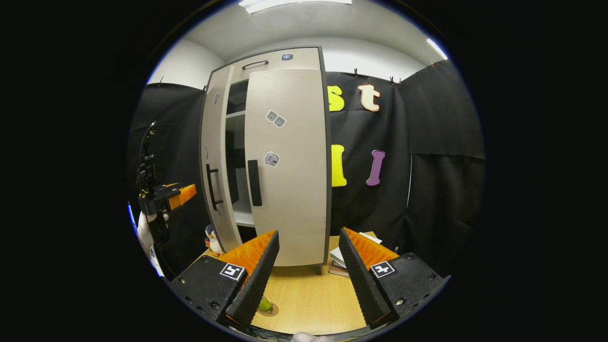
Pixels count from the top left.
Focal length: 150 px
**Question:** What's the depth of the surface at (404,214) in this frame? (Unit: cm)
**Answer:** 93.7 centimetres

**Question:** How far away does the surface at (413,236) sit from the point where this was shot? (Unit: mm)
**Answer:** 795 millimetres

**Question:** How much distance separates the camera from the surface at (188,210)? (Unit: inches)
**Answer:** 25.9 inches

